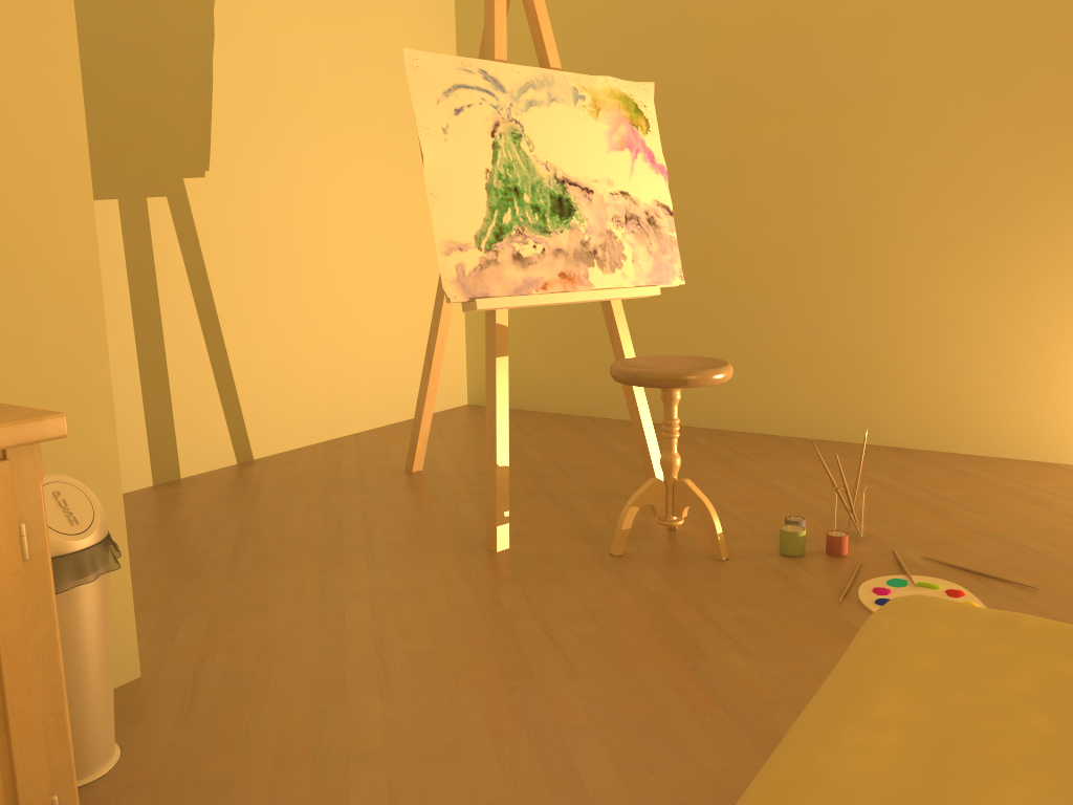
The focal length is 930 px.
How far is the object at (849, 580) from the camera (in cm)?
244.5
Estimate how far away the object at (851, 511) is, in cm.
281.5
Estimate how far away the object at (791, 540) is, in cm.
267.5
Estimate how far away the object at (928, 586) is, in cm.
230.0
